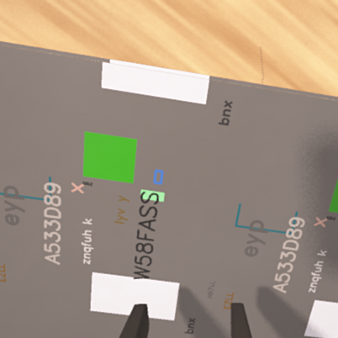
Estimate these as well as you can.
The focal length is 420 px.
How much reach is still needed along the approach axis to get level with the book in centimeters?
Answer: 3.2
